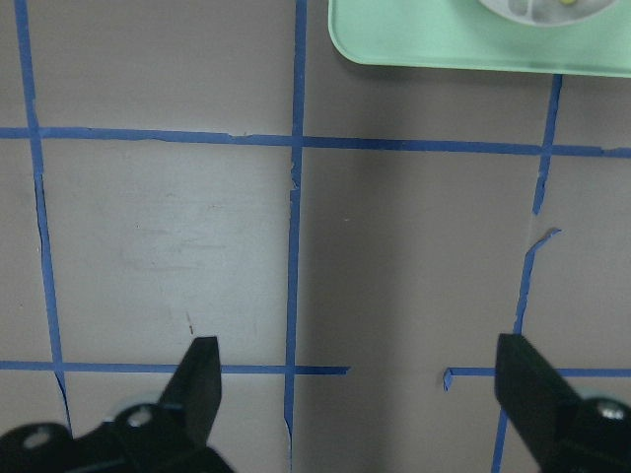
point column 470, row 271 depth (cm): 46.9
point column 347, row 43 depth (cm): 40.9
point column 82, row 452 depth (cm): 9.6
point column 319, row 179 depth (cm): 44.0
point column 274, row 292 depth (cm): 46.6
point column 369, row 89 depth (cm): 42.2
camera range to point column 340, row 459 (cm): 51.8
